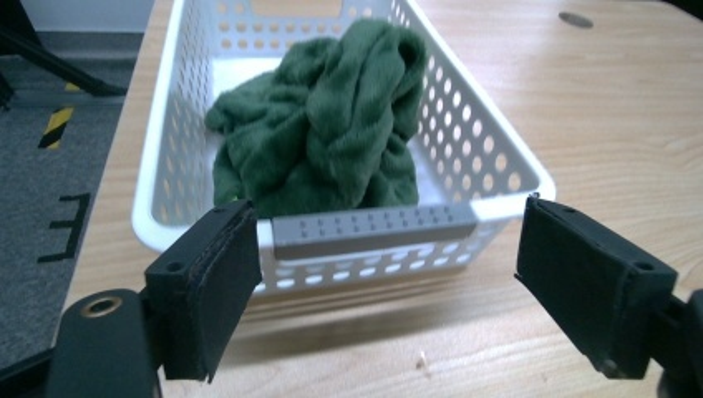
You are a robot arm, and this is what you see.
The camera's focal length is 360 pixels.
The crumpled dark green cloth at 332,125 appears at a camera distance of 7 inches.
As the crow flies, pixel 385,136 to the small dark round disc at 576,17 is 20 inches.
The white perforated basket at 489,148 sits 8 inches from the camera.
